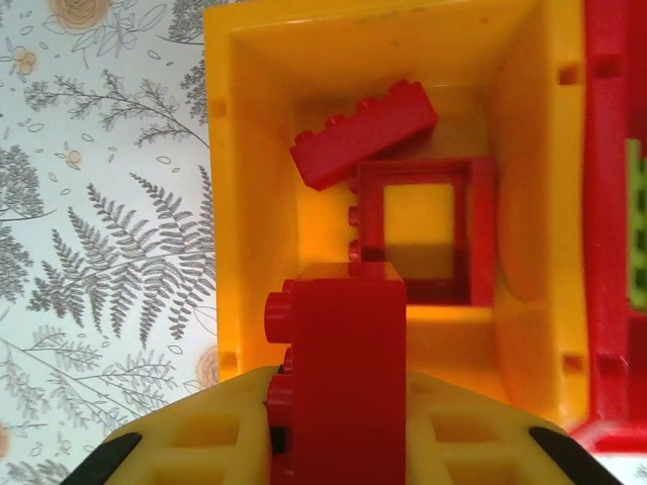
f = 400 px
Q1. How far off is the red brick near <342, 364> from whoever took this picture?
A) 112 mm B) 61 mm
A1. B

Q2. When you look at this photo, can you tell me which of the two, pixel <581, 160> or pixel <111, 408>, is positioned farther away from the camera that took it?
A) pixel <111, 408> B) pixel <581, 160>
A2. A

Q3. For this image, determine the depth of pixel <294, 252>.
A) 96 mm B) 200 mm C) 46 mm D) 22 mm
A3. B

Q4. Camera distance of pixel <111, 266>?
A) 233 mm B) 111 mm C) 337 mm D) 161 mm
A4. A

